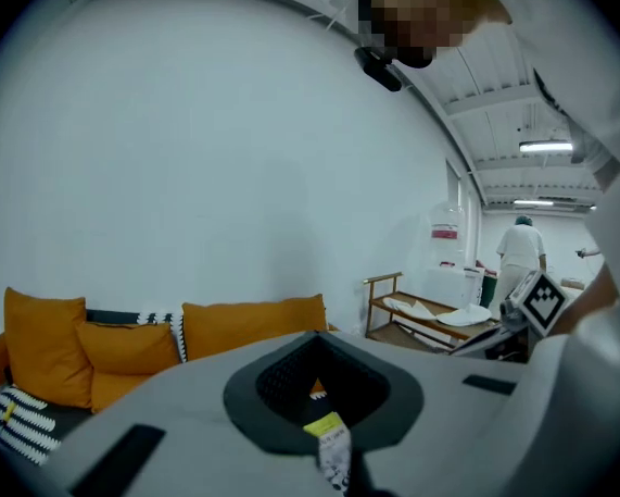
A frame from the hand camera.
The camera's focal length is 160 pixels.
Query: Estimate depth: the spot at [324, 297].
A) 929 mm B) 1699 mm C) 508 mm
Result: A)
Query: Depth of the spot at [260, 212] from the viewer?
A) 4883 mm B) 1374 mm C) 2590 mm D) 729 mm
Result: D)
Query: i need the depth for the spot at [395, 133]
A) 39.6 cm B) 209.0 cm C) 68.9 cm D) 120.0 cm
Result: D)
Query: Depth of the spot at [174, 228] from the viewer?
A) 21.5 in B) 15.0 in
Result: A)
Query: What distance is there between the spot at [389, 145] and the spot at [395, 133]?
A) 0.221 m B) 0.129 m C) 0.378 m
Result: A)
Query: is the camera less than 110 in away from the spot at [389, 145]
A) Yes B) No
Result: A)
